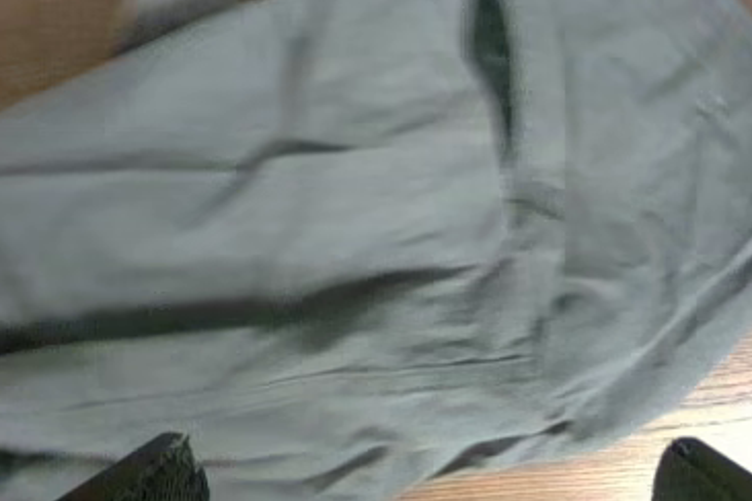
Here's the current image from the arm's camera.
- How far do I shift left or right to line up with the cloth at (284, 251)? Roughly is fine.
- Left by 3 in.
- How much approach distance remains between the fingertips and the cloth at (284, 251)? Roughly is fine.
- Approx. 8 in.
